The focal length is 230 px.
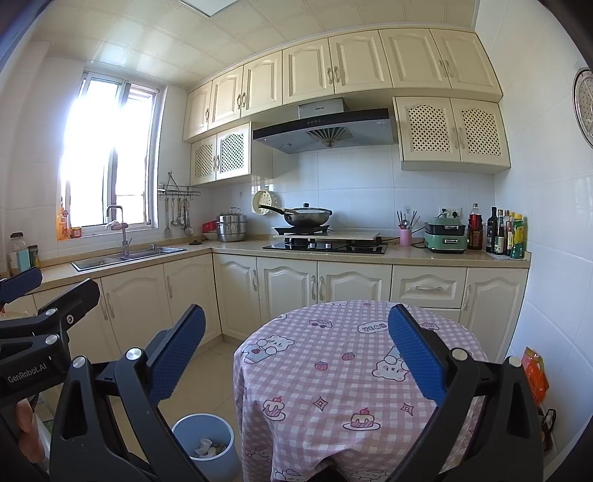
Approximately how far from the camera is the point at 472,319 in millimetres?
899

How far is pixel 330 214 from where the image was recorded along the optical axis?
5.498 ft

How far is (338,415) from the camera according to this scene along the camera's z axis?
0.278m

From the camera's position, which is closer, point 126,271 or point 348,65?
point 126,271

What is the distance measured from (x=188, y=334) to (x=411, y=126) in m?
1.518

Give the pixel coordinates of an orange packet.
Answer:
[536,375]

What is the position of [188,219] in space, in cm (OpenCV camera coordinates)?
(-104.1, -21.0, 205.3)

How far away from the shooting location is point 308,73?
4.210 ft

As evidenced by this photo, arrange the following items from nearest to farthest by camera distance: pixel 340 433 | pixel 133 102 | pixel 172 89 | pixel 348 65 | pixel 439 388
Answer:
1. pixel 439 388
2. pixel 340 433
3. pixel 348 65
4. pixel 133 102
5. pixel 172 89

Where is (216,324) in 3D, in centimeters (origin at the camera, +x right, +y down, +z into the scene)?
(-63.0, 66.4, 165.8)

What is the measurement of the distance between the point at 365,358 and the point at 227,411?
1.004 m

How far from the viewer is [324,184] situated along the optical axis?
1.799 meters

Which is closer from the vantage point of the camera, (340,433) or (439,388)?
(439,388)

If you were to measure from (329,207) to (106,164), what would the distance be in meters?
1.901

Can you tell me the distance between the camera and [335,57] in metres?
1.178

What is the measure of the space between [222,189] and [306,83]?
139.0cm

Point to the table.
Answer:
(334, 375)

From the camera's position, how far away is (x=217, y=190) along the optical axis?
7.557ft

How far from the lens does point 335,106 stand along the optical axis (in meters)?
1.294
